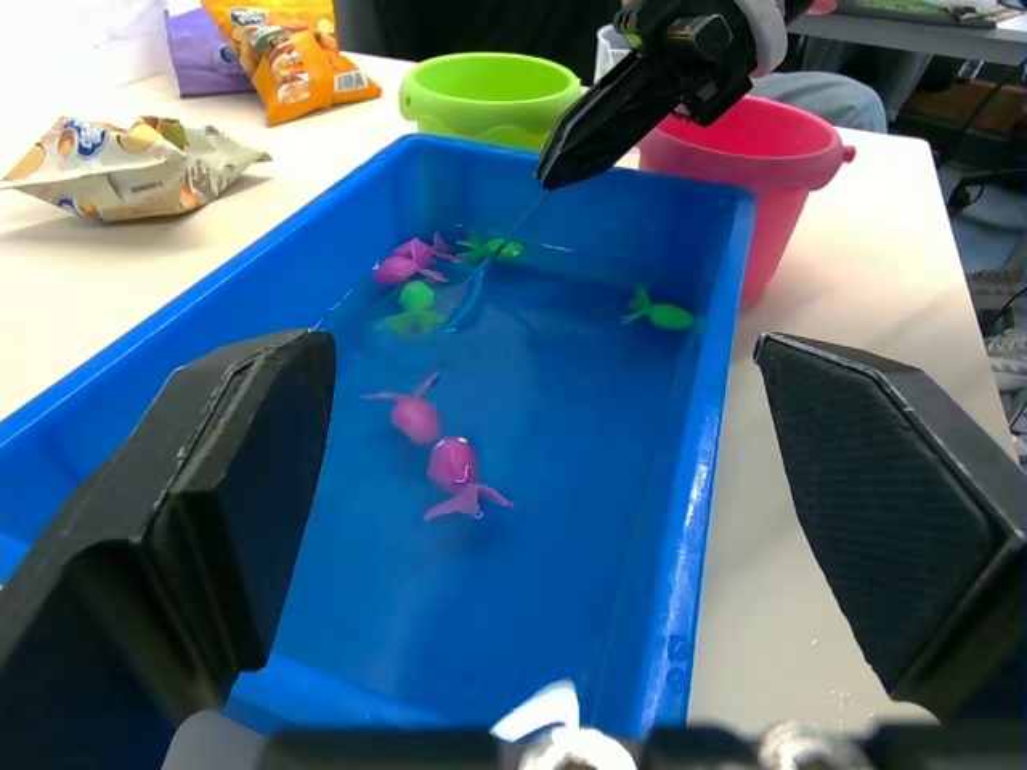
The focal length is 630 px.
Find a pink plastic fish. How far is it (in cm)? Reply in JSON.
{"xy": [451, 466], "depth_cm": 23.7}
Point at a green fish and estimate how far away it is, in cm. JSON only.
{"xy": [419, 320], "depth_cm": 32.3}
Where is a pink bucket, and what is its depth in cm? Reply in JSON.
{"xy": [714, 153], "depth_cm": 29.5}
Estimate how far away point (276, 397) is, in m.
0.070
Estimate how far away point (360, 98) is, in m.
0.629
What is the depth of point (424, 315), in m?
0.327
